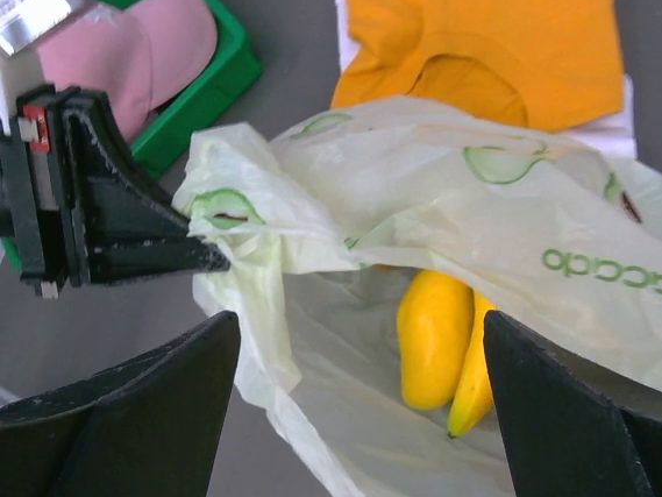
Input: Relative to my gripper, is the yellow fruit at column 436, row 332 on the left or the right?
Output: right
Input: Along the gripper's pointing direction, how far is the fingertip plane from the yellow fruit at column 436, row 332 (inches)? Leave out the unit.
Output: 4.1
